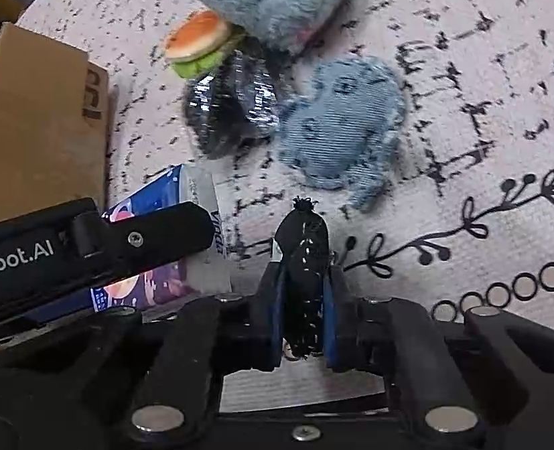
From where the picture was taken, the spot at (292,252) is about 130 millimetres away.
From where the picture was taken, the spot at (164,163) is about 300 millimetres away.
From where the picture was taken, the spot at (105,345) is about 79 millimetres away.
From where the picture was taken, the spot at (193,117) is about 260 millimetres away.
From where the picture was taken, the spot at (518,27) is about 183 millimetres away.
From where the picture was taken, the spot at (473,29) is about 199 millimetres away.
